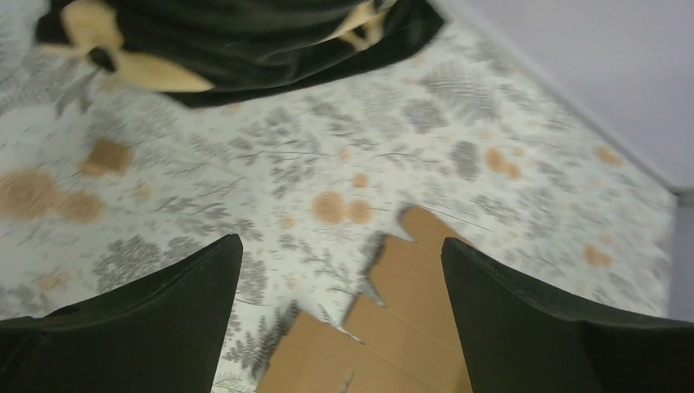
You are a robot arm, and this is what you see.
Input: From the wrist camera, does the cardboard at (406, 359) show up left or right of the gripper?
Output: Right.
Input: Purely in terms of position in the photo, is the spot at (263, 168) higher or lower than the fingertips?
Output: Higher.
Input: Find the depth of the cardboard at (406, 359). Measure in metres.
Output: About 0.427 m.
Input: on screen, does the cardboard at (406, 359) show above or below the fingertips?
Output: Below.
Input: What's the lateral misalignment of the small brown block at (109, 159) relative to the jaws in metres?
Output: 0.222 m left.
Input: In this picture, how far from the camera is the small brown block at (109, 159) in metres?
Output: About 0.326 m.
